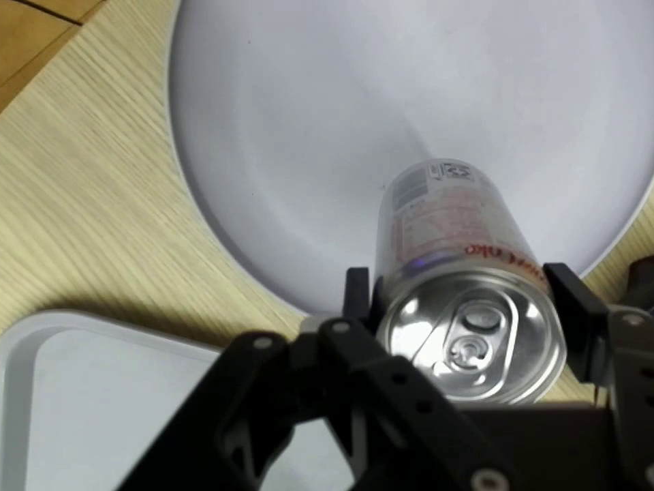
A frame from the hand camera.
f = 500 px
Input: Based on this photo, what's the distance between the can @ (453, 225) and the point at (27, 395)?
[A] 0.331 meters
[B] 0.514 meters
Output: A
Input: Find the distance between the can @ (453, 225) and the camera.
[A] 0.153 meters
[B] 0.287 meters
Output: A
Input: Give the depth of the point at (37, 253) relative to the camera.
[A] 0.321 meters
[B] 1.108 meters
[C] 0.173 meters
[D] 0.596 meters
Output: A
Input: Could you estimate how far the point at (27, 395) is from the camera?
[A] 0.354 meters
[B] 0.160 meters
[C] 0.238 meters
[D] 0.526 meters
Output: A
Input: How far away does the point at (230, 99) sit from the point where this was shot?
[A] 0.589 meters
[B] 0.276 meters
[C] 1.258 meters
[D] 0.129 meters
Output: B
